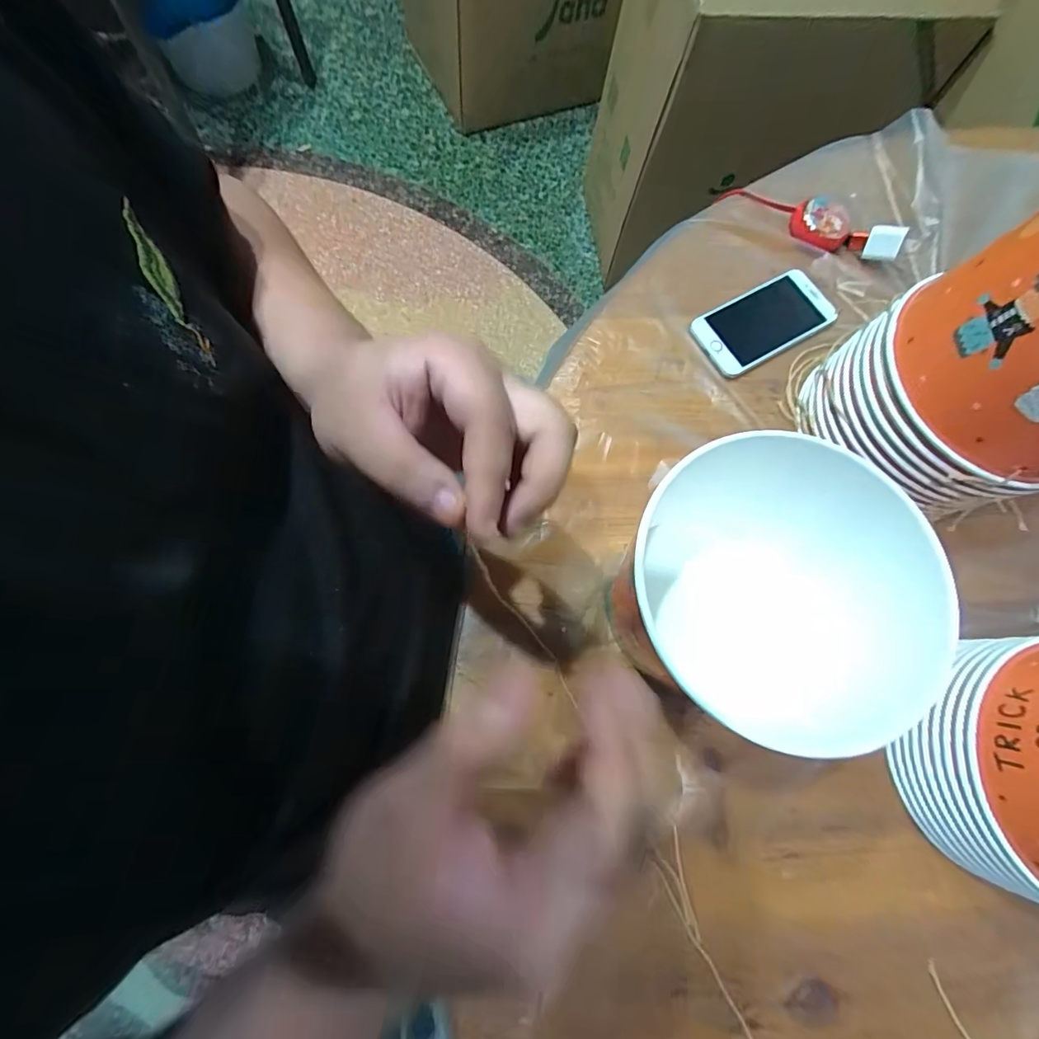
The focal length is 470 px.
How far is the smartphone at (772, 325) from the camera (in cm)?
43.1
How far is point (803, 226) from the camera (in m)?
0.438
